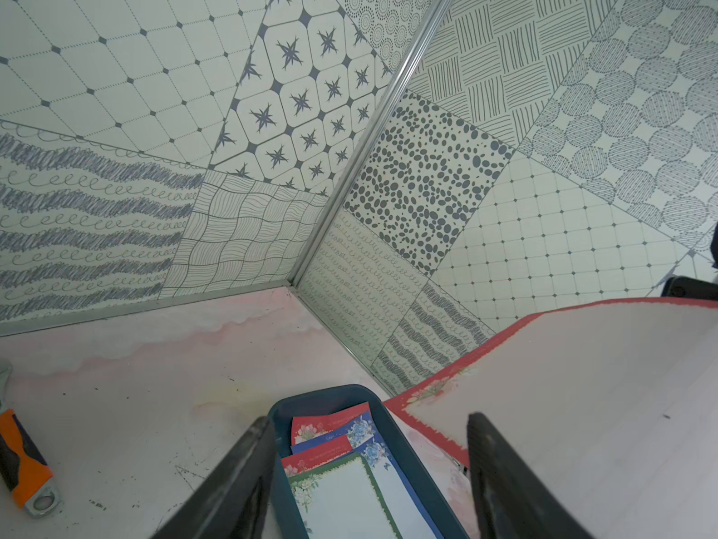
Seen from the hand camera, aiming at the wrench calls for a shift down.
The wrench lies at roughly 30 cm from the camera.
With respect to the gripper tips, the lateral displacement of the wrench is 34 cm left.
